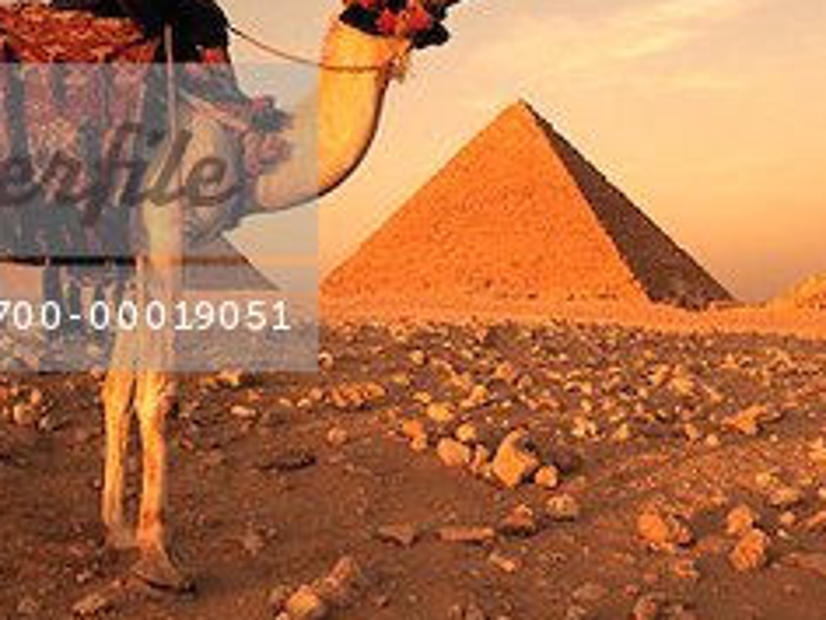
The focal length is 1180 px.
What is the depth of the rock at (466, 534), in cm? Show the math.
Endpoints: (437, 534), (495, 535)
True size: about 28.6 cm
Size in pixels = sqrt((495 - 437)^2 + (535 - 534)^2) = 58 px
Distance from the camera = focal length * true size / size in pixels = 1180 * 28.6 / 58 = 581.9 cm
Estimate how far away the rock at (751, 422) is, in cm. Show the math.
Endpoints: (722, 424), (781, 414)
True size: about 43.0 cm
Size in pixels = sqrt((781 - 722)^2 + (424 - 414)^2) = 60 px
Distance from the camera = focal length * true size / size in pixels = 1180 * 43.0 / 60 = 845.7 cm
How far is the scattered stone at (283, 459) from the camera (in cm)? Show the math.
Endpoints: (256, 466), (316, 456)
True size: about 36.6 cm
Size in pixels = sqrt((316 - 256)^2 + (466 - 456)^2) = 61 px
Distance from the camera = focal length * true size / size in pixels = 1180 * 36.6 / 61 = 708.0 cm
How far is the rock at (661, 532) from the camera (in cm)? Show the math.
Endpoints: (635, 525), (695, 536)
True size: about 30.0 cm
Size in pixels = sqrt((695 - 635)^2 + (536 - 525)^2) = 61 px
Distance from the camera = focal length * true size / size in pixels = 1180 * 30.0 / 61 = 580.3 cm
